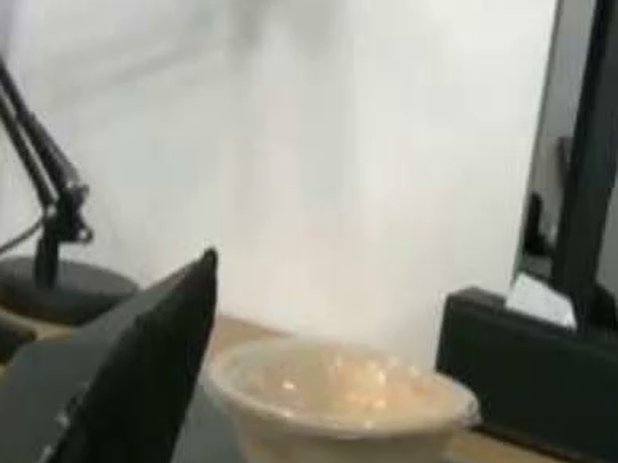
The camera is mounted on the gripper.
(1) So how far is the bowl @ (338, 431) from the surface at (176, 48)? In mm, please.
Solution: 681 mm.
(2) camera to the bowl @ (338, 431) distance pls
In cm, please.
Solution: 42 cm.
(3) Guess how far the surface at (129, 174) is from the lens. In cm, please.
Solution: 105 cm.
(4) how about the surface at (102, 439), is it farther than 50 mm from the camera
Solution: Yep.
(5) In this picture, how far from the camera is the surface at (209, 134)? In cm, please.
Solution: 102 cm.
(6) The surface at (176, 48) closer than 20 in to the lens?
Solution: Nope.
